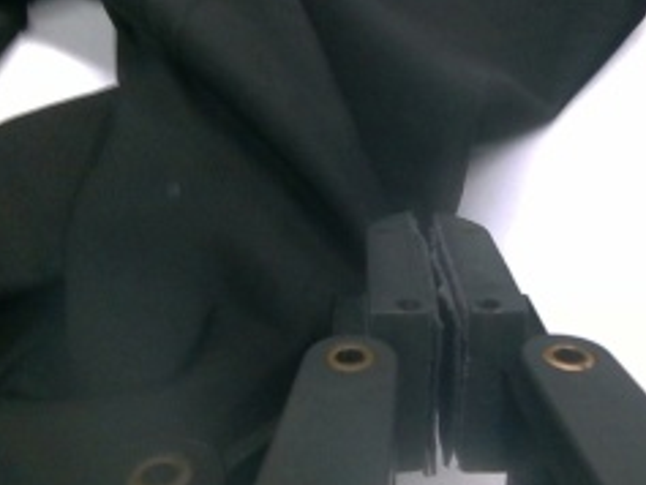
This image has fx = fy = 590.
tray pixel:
No tray in view
